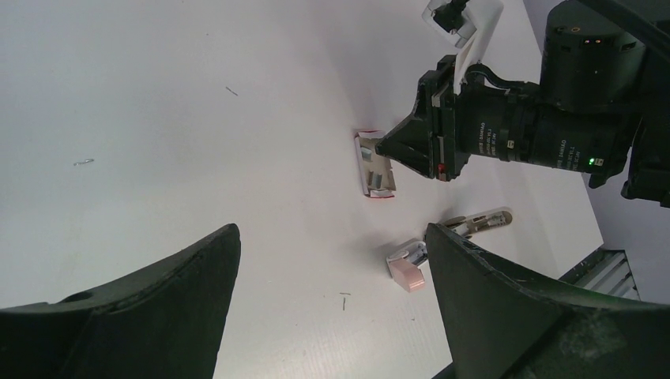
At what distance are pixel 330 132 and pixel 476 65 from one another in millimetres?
160

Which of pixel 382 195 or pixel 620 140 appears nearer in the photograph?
pixel 620 140

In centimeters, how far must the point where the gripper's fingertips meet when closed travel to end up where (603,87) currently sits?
18.7

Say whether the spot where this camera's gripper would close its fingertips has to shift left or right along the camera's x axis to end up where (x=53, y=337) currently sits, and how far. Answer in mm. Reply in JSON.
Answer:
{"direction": "left", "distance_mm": 41}

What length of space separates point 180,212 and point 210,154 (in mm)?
58

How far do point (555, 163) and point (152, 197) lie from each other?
1.023 feet

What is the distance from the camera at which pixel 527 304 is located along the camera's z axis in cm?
7.1

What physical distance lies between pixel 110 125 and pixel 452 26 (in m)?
0.273

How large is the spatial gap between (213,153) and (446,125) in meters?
0.203

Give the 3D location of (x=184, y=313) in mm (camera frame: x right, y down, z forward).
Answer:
(-43, 34, 95)

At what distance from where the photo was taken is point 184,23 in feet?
1.031

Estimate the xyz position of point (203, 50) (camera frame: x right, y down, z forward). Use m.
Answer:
(-0.126, -0.134, 0.318)

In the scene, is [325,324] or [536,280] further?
[325,324]

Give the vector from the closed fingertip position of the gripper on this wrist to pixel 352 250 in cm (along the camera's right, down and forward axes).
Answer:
(1.8, 4.4, 21.0)

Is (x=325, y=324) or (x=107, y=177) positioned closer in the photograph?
(x=107, y=177)

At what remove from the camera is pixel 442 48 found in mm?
510

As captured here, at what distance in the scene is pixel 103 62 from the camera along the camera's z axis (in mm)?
273

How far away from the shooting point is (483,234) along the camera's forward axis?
477 mm

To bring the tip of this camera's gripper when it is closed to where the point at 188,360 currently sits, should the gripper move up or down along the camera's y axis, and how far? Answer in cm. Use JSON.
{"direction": "down", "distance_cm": 3.1}

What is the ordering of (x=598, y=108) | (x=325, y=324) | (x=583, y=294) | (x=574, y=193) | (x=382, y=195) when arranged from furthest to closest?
(x=574, y=193) → (x=382, y=195) → (x=325, y=324) → (x=598, y=108) → (x=583, y=294)

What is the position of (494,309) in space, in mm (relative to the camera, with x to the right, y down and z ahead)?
(39, 30, 86)

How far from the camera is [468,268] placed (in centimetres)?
10.2

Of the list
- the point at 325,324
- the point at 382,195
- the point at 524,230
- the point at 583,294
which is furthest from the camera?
the point at 524,230

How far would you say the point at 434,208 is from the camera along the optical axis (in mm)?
434

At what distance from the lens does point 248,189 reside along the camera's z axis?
1.032 ft

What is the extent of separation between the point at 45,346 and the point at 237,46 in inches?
13.21

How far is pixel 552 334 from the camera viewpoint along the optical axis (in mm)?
63
